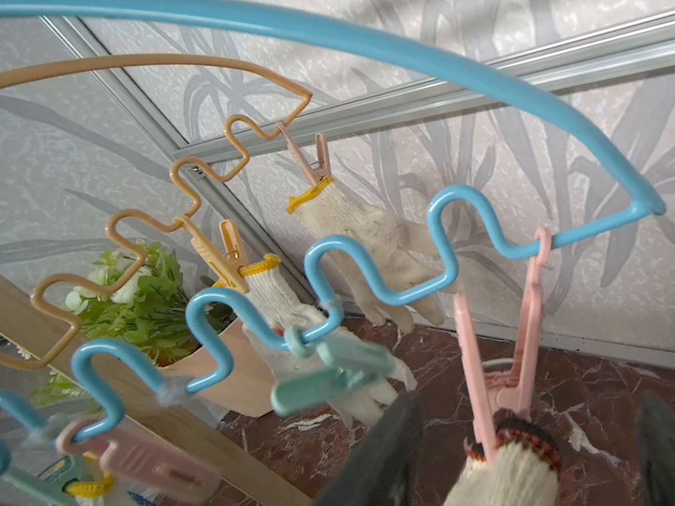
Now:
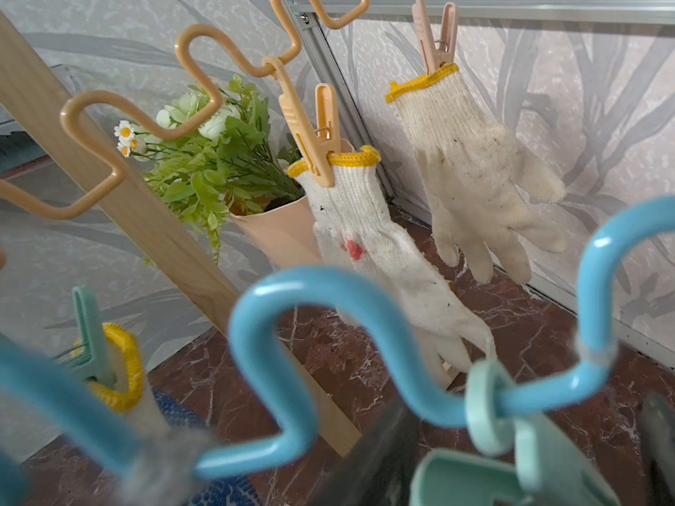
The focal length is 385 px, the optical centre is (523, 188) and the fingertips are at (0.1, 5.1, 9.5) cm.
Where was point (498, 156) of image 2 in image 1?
[382, 233]
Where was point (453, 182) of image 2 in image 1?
[354, 261]
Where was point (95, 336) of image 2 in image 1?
[73, 452]
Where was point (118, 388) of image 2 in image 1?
[96, 479]
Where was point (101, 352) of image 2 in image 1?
[79, 462]
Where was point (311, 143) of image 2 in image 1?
[224, 265]
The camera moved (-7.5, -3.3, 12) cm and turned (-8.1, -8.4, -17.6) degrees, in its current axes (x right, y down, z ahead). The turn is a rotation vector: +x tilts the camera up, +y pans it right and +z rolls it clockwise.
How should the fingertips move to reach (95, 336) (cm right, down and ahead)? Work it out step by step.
Match in image 1: (73, 452)
Lens distortion: small, but non-square pixels can throw off triangulation
Depth ≈ 16.9 cm
Right of the camera ≈ -18.8 cm
Down from the camera ≈ 6.1 cm
Offset = (right, down, depth) - fingertips = (-18.8, 6.1, 16.9) - (0.1, 5.1, 9.5) = (-18.9, 1.0, 7.4) cm
Is that point where the fingertips would close? no
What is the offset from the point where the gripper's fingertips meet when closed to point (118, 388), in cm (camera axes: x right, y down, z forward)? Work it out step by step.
Match in image 1: (96, 479)
Lens distortion: small, but non-square pixels can throw off triangulation
Depth ≈ 17.7 cm
Right of the camera ≈ -18.7 cm
Down from the camera ≈ 8.6 cm
Offset = (right, down, depth) - fingertips = (-18.7, 8.6, 17.7) - (0.1, 5.1, 9.5) = (-18.8, 3.5, 8.2) cm
Is that point where the fingertips would close? no
